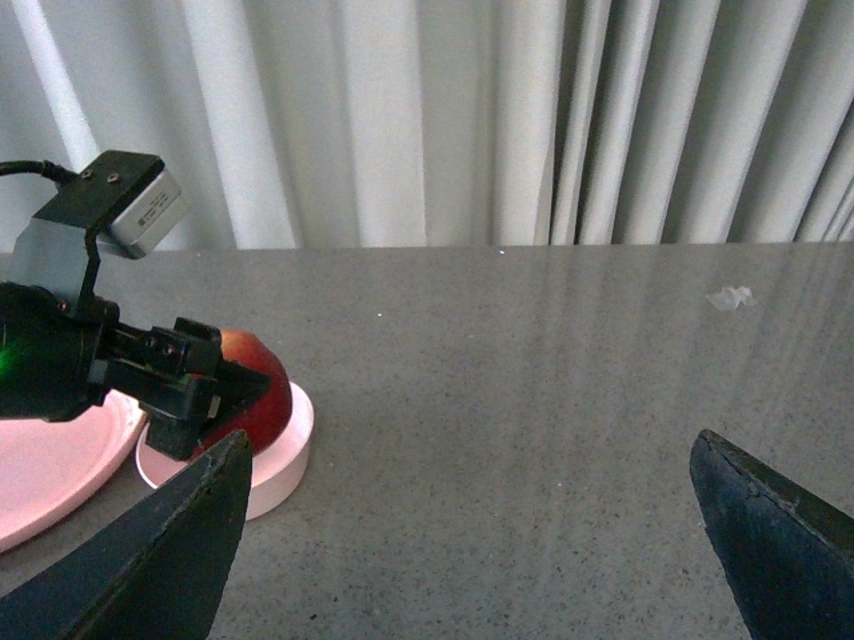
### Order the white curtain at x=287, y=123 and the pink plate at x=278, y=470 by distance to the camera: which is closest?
pink plate

